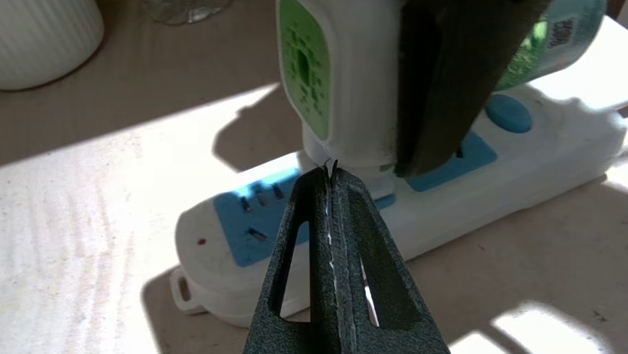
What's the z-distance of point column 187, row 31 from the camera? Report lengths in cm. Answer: Point column 187, row 31 sits about 31.3 centimeters away.
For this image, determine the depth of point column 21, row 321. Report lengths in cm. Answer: Approximately 17.8 centimeters.
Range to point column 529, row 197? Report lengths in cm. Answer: Around 18.0 centimeters.
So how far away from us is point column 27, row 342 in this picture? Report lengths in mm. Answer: 172 millimeters or so.
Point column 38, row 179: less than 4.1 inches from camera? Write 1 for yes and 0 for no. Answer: 0
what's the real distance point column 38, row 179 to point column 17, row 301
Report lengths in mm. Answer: roughly 72 millimeters
